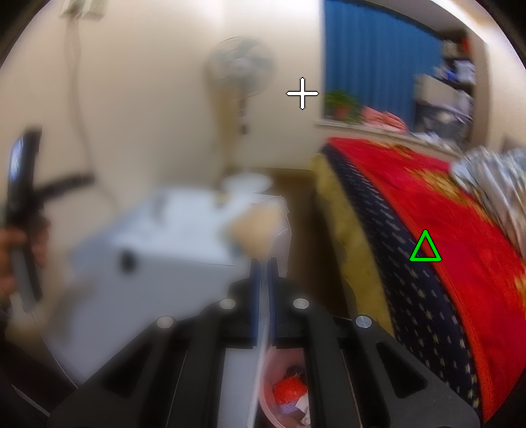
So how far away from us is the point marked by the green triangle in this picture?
27.1 cm
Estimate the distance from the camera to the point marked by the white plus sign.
133.2 cm
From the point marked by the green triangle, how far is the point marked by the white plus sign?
145.1 cm
